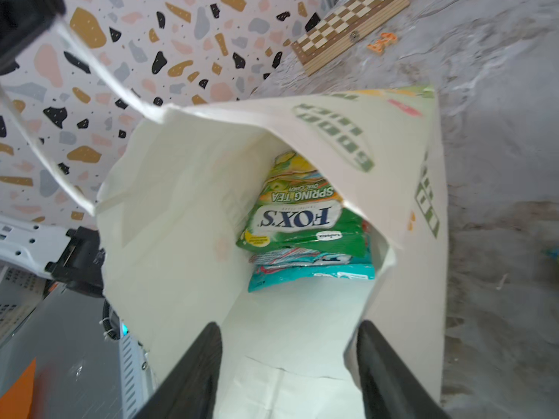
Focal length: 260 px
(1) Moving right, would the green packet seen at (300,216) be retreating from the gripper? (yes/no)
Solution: yes
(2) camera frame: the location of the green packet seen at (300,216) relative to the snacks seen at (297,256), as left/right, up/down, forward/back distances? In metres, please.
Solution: right: 0.003 m, up: 0.033 m and back: 0.002 m
